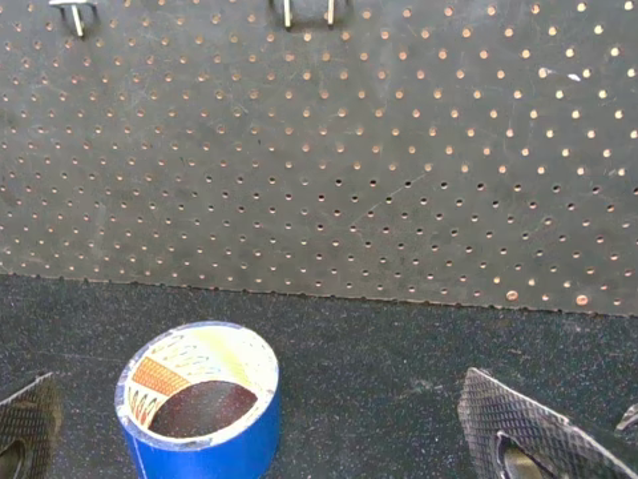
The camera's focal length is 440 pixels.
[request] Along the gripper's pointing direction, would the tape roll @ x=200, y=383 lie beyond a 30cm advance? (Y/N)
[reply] N
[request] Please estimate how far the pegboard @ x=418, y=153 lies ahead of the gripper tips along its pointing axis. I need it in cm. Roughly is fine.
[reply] 24cm
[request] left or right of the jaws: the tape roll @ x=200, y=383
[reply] Left
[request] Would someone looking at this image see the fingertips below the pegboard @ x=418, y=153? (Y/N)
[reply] Y
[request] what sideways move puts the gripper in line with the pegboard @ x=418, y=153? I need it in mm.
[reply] 109mm right
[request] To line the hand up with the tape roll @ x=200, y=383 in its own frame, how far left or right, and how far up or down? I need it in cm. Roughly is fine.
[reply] 4cm left, 15cm down
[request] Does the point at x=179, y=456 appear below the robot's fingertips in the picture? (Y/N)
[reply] Y
